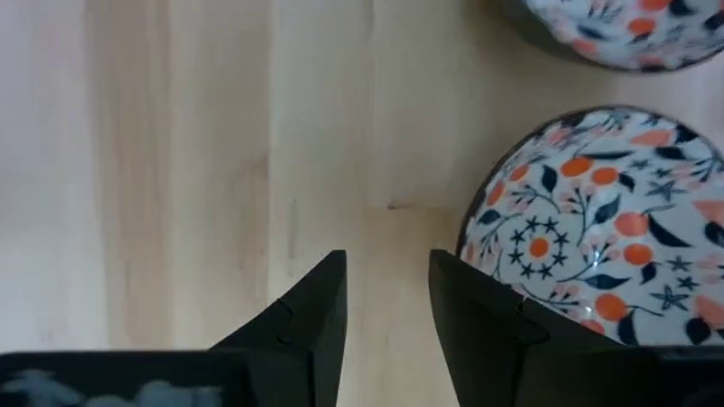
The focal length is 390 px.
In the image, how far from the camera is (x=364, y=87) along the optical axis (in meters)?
0.179

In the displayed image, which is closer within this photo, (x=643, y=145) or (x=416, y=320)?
(x=643, y=145)

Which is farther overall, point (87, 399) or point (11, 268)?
point (11, 268)

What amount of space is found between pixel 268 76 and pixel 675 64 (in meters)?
0.159

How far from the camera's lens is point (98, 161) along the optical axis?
0.556 feet

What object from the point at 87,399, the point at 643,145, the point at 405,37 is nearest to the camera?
the point at 87,399

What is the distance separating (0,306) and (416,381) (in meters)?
0.194

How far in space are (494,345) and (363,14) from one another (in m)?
0.156

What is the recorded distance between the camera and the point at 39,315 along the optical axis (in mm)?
172

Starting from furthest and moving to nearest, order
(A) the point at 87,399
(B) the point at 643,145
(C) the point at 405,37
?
(C) the point at 405,37
(B) the point at 643,145
(A) the point at 87,399

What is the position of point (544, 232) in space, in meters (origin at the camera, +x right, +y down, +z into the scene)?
(0.089, 0.014, 0.189)

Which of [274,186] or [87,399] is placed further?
[274,186]

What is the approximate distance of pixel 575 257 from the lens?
0.187 meters

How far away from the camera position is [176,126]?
0.563ft

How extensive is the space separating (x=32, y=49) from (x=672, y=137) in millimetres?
262

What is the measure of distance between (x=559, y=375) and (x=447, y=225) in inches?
5.47

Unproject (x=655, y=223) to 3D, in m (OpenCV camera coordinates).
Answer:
(0.127, 0.008, 0.167)

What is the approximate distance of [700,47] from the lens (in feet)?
0.465

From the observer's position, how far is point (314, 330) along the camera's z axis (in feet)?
0.208

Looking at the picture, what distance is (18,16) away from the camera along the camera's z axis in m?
0.162

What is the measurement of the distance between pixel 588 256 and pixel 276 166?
15.3 centimetres

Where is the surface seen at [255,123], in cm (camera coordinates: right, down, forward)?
(-4.8, -3.6, 17.5)

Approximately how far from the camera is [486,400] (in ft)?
0.236
